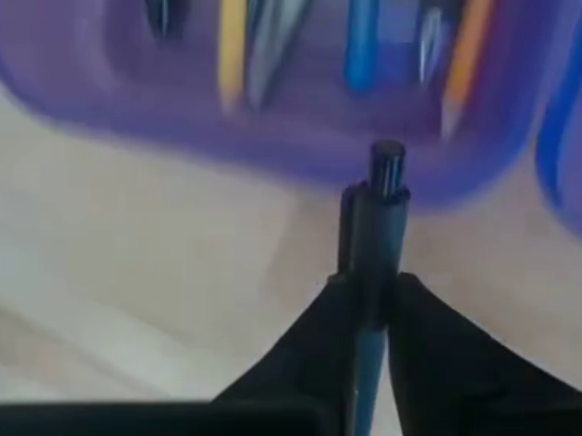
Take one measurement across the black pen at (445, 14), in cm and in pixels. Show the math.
Actual size ≈ 1.1 cm
Endpoints: (420, 9), (460, 18)
Size in the image = √((460 − 420)² + (18 − 9)²) = 41 px
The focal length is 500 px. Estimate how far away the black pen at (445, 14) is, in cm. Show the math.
Depth = focal length × actual size / size in the image = 500 × 1.1 / 41 = 13.4 cm
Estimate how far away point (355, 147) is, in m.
0.144
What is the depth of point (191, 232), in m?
0.172
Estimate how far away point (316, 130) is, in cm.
14.8
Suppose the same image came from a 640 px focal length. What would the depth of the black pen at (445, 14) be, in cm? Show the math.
Depth = focal length × actual size / size in the image = 640 × 1.1 / 41 = 17.2 cm
